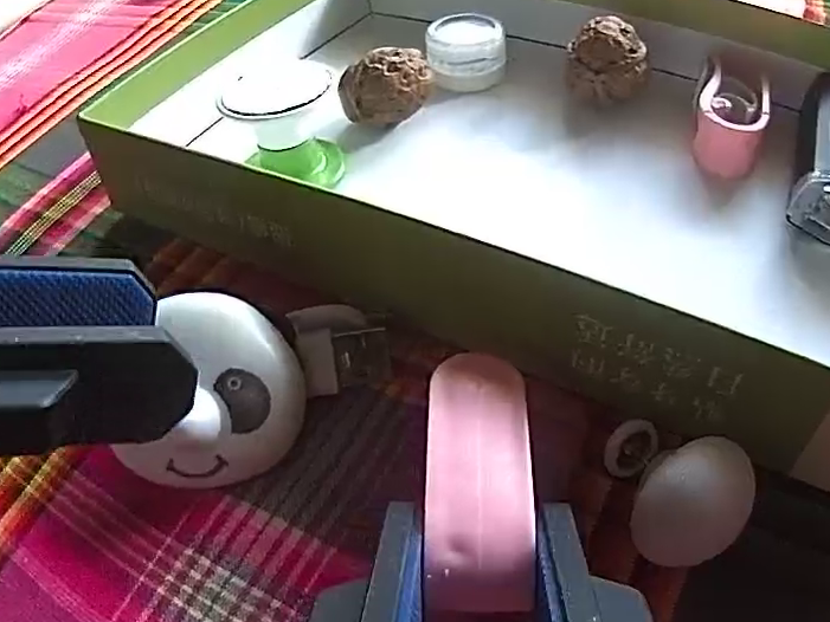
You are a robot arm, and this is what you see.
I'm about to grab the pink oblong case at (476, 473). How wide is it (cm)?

1.8 centimeters

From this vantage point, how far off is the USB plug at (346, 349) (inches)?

6.2 inches

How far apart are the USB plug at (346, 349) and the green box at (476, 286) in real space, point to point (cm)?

3.3 centimeters

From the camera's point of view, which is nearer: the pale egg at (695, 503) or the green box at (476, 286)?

the pale egg

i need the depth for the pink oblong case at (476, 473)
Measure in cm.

11.7 centimeters

